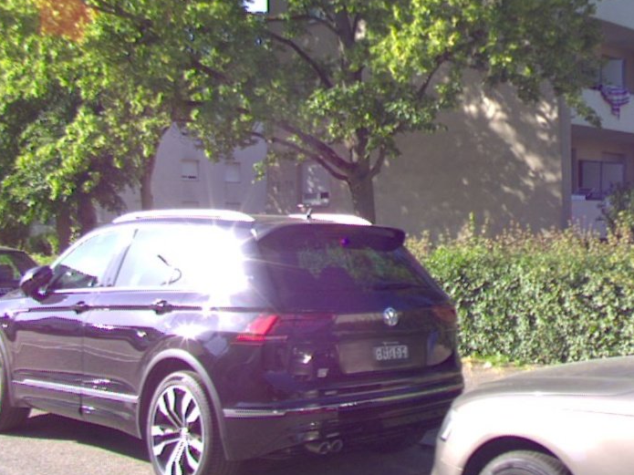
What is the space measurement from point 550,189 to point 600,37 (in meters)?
6.11

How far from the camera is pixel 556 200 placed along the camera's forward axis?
2104 cm

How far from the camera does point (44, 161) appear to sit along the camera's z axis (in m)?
26.6

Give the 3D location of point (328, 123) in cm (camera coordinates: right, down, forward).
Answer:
(37, -271, 2230)

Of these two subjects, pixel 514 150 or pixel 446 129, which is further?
pixel 446 129

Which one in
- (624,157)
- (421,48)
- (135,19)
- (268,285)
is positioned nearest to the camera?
(268,285)

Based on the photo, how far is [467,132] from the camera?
2324 centimetres

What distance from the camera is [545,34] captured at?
14935 millimetres

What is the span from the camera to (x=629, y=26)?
920 inches

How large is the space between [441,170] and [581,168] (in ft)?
12.9

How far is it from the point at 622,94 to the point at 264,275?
2004cm

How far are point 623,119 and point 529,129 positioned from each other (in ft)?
10.6

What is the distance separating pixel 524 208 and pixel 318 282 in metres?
17.4

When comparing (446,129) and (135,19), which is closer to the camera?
(135,19)

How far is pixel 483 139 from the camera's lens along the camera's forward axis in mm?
22853

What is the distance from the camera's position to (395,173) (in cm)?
2539

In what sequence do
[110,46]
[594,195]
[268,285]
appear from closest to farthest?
[268,285]
[110,46]
[594,195]

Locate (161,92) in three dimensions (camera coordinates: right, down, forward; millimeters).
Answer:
(-2668, -2514, 16750)

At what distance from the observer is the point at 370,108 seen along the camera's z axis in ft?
59.7

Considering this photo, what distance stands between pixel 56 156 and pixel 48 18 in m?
11.4

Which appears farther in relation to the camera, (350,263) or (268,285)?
(350,263)

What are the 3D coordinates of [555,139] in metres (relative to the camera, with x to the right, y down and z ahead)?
(5.68, -2.28, 21.04)

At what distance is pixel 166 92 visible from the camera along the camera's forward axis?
16.8 m
